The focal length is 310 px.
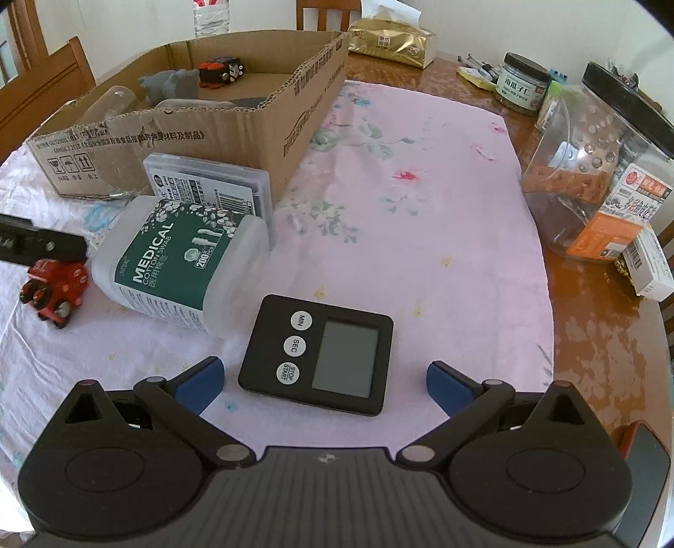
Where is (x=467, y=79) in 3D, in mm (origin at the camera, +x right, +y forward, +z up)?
(222, 375, 330)

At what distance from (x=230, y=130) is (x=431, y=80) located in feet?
1.176

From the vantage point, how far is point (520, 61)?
27.1 centimetres

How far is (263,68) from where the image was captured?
31.4 cm

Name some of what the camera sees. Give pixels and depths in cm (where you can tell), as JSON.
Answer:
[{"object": "clear case", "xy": [211, 186]}, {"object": "cardboard box", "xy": [261, 122], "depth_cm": 14.2}, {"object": "cotton swab tub", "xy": [177, 261], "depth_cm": 13.2}, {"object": "black timer", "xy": [320, 352], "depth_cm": 14.6}, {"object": "desk", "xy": [421, 211], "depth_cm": 20.5}]

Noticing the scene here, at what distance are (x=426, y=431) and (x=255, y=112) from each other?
0.176 meters

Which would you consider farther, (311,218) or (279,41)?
(279,41)

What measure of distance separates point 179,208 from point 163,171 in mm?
34

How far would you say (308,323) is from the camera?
153 millimetres

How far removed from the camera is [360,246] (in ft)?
0.616

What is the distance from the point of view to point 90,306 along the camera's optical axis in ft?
0.534

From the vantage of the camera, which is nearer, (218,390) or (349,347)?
(218,390)

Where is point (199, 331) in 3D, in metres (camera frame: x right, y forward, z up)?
(-0.068, 0.158, -0.022)

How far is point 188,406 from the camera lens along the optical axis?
0.097 m

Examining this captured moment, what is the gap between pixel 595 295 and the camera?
175 mm

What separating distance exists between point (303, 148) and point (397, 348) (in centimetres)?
16.4

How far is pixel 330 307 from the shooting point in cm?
15.8

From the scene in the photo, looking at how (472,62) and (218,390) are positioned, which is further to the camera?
(472,62)
